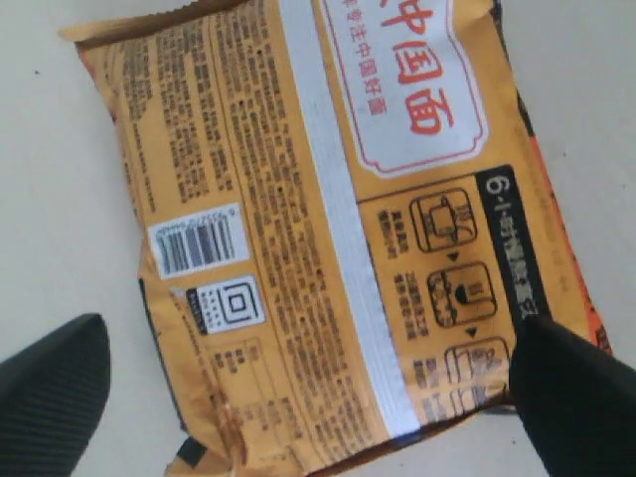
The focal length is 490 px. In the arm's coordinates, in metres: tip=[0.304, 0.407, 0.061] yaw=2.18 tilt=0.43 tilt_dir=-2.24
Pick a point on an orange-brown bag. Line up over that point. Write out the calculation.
Orange-brown bag: pixel (329, 229)
Spot straight below the gripper: (320, 334)
Gap right in the picture: about 0.003 m
Gap up in the picture: about 0.030 m
Picture right, in the arm's axes = (cos(yaw), sin(yaw)) = (cos(2.18), sin(2.18)) = (-0.572, 0.820)
Picture up, in the arm's axes = (-sin(yaw), cos(yaw)) = (-0.820, -0.572)
Move = gap right * picture right + gap up * picture up = 0.003 * (-0.572, 0.820) + 0.030 * (-0.820, -0.572) = (-0.026, -0.015) m
New position = tip + move = (0.304, 0.407) + (-0.026, -0.015) = (0.278, 0.392) m
Length of the move = sqrt((-0.026)^2 + (-0.015)^2) = 0.030 m
Lined up already (within 0.02 m)? 0.030 >= 0.02, so no
